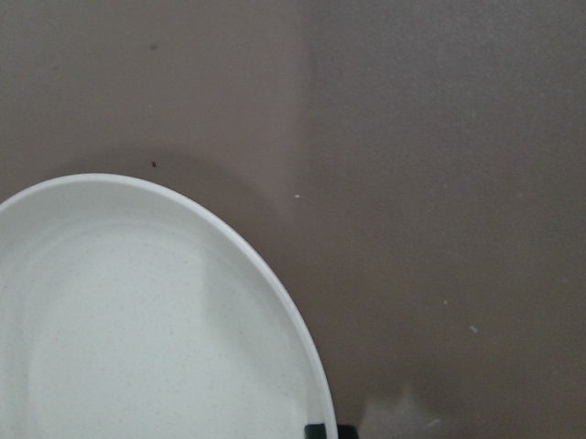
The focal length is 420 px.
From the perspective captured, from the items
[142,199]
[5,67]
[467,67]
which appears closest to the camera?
[467,67]

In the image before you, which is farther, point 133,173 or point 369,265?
point 133,173

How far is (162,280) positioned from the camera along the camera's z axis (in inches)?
7.52

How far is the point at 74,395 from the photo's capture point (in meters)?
0.209

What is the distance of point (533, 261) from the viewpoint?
0.493 ft

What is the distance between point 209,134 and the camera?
0.186m

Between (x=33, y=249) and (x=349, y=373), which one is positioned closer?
(x=349, y=373)

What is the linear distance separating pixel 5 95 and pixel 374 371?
229 mm

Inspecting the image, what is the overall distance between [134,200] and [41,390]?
11.6cm

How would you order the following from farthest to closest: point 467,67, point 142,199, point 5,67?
point 5,67
point 142,199
point 467,67

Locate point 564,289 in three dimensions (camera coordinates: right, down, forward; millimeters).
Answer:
(95, 25, 148)

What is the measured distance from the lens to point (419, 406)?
6.47 inches

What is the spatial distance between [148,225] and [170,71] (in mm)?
70

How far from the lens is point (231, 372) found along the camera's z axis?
0.183 m

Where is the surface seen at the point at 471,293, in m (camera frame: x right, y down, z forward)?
(0.066, 0.028, 0.157)

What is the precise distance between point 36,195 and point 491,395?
203 mm

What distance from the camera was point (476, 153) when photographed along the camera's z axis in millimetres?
154

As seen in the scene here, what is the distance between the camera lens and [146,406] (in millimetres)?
197

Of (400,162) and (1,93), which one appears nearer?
(400,162)

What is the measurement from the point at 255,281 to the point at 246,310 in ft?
0.045

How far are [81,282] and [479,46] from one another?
0.655 feet

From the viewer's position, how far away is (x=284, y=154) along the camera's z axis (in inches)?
6.93

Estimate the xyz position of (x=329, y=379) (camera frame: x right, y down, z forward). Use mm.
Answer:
(14, 67, 175)
